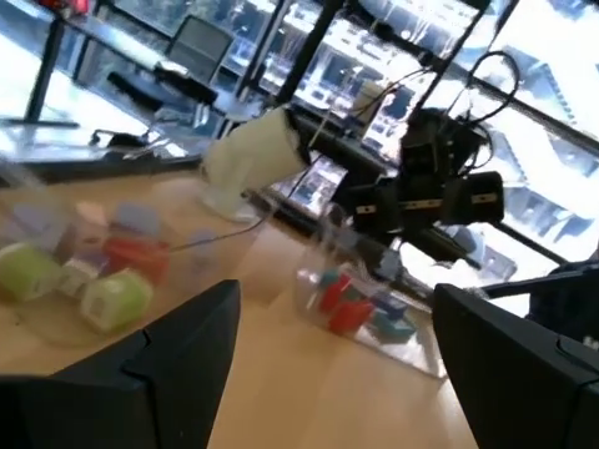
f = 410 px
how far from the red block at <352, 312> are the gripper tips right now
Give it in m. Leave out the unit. 0.408
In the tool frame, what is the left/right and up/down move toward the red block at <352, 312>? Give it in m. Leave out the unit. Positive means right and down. [0.058, 0.215]
